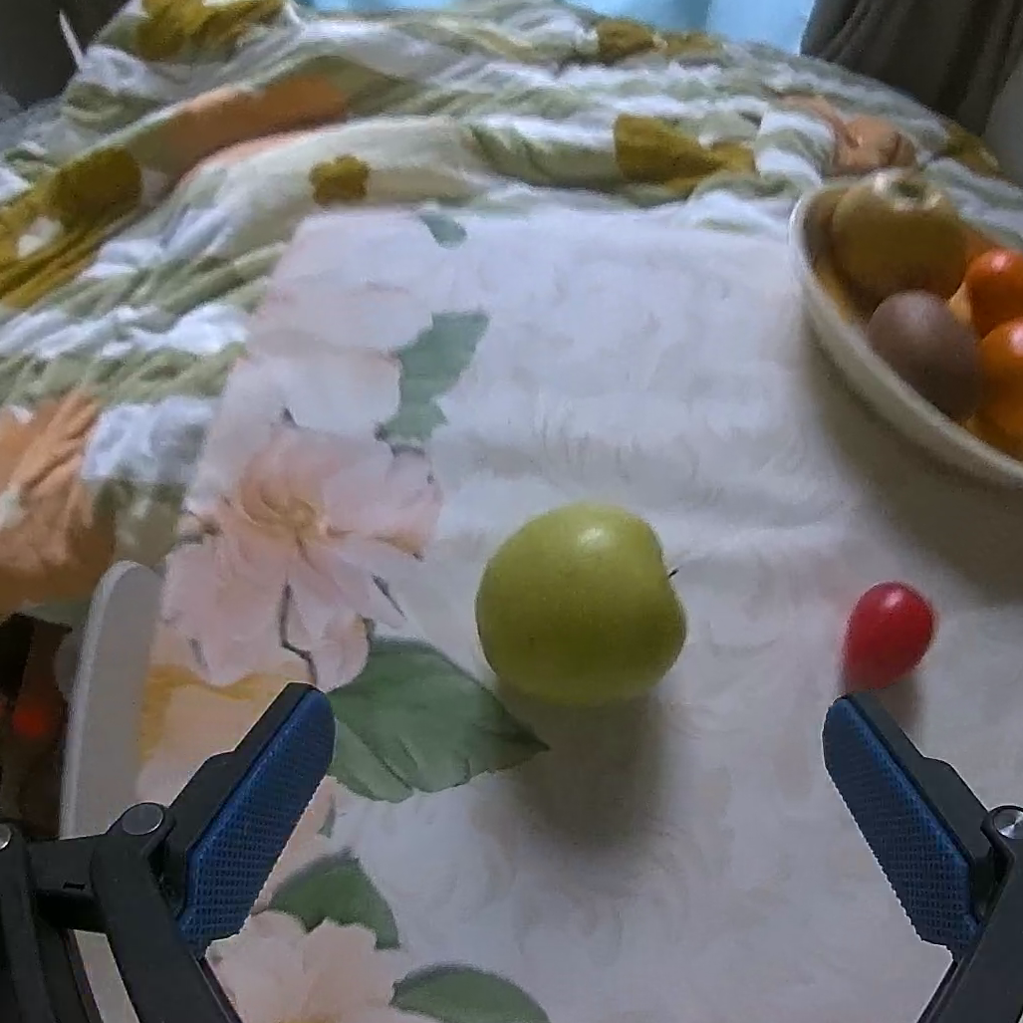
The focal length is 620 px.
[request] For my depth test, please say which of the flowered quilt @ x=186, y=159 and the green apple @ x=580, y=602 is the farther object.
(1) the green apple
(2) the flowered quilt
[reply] (2)
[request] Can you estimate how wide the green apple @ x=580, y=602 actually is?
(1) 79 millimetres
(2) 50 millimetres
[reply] (2)
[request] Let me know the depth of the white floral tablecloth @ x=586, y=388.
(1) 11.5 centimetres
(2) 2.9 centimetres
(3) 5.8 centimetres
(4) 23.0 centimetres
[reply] (4)
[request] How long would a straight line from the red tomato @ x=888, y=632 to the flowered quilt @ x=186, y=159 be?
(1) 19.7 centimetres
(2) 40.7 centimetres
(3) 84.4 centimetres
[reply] (3)
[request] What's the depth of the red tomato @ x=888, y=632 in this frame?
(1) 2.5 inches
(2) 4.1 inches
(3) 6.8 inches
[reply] (3)
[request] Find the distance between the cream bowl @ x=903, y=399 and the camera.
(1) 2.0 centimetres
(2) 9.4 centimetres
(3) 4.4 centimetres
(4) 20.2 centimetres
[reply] (4)
